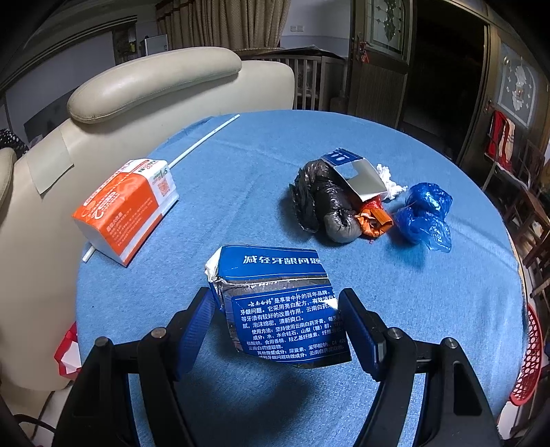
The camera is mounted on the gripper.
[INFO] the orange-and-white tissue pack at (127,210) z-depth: 19.4 cm
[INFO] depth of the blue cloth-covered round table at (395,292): 18.8 cm
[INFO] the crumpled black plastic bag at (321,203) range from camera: 22.1 cm
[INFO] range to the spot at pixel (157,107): 38.8 cm
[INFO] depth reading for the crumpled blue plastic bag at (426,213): 20.1 cm
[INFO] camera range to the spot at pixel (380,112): 165.1 cm
